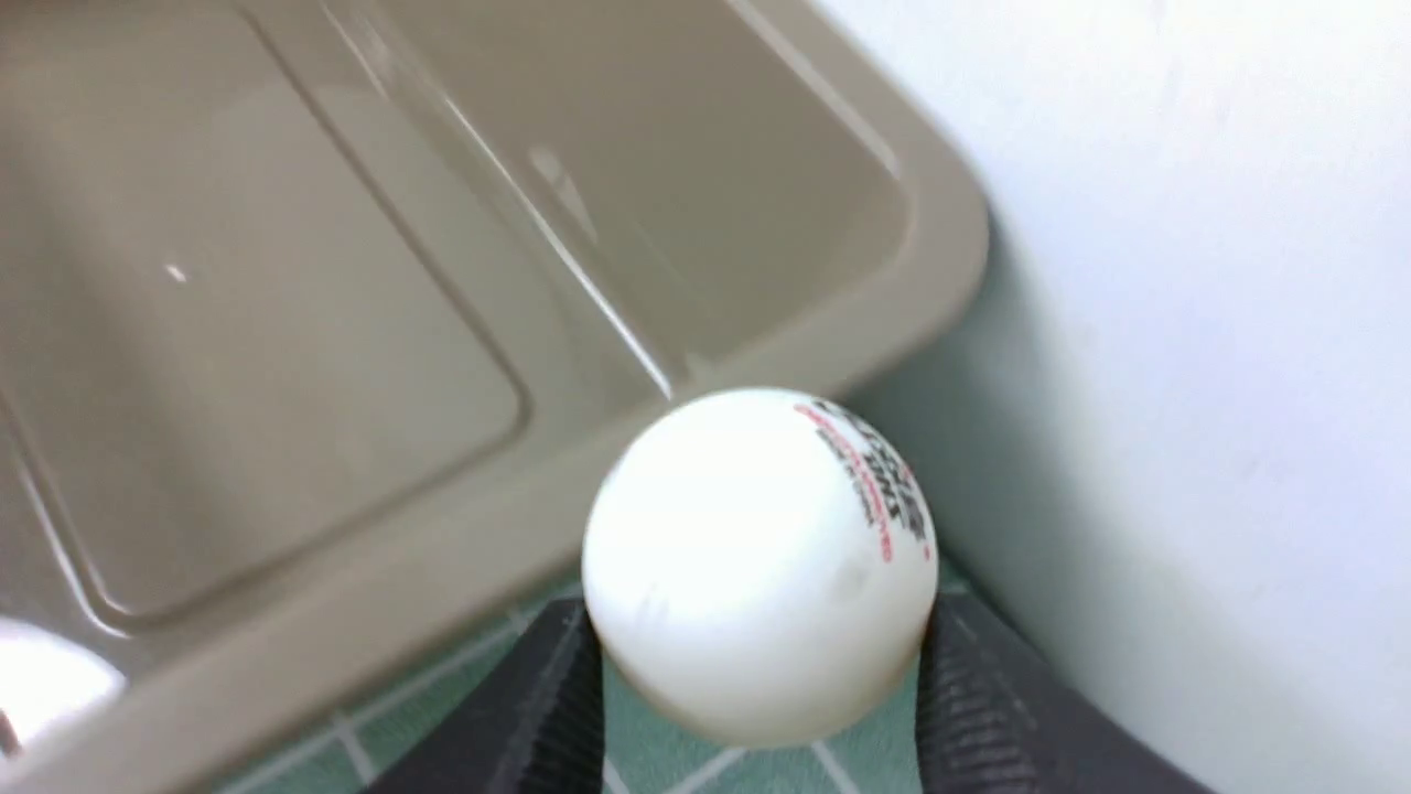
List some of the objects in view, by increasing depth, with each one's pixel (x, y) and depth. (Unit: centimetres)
white object: [1169, 425], 17.1 cm
white object: [49, 682], 18.0 cm
gray plastic tray: [331, 332], 22.6 cm

